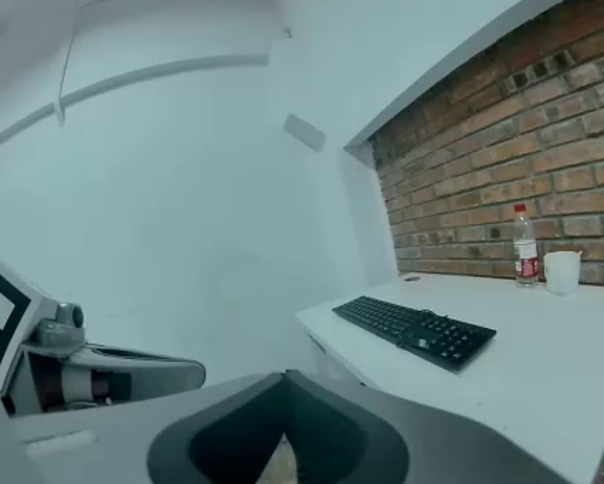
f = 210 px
Tell me if the keyboard at [414, 327] is nearer to the camera than 60 centimeters. True or false? True
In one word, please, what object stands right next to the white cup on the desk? Bottle
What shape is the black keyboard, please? A long rectangle
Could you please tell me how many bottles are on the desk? Just one bottle
What distance separates the point at [133, 284] from the camera? Answer in a sentence. In this image, the depth of the point at [133, 284] is roughly 83 centimeters.
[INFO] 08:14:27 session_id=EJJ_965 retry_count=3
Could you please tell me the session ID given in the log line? The session ID is EJJ_965.
Figure out whether the point at [403, 124] or the point at [338, 270] is nearer the camera. Answer in a sentence. The nearer to the camera, of the point at [338, 270] and the point at [403, 124], is the point at [403, 124].
